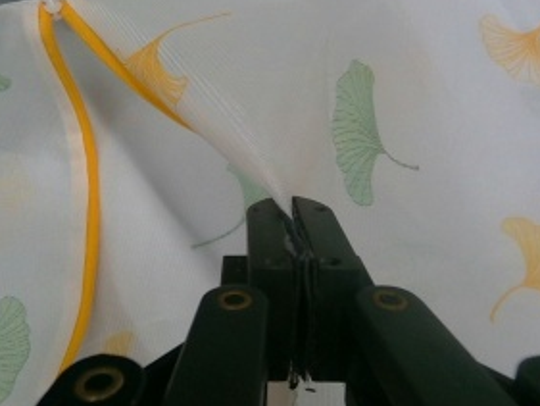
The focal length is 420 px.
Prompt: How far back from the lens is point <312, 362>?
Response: 7.9 centimeters

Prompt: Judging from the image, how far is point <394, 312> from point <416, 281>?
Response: 13.2 centimeters

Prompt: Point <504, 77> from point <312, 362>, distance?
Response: 21.3 centimeters

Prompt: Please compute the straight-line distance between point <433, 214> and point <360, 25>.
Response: 11.9 centimeters

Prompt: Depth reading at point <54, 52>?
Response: 20.7 centimeters

